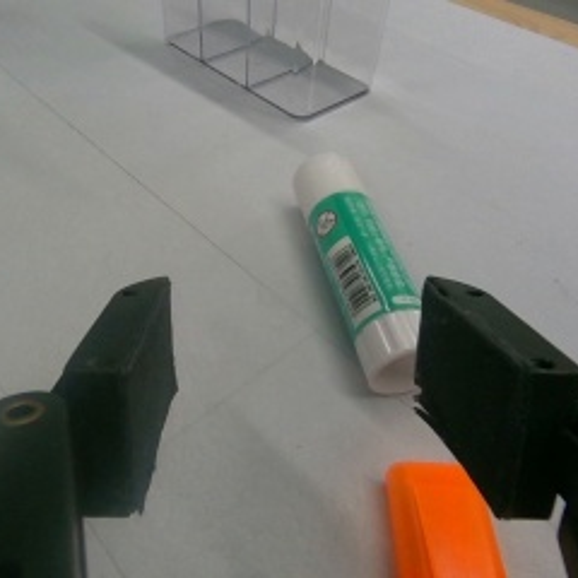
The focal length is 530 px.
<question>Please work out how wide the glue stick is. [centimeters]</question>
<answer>2.3 cm.</answer>
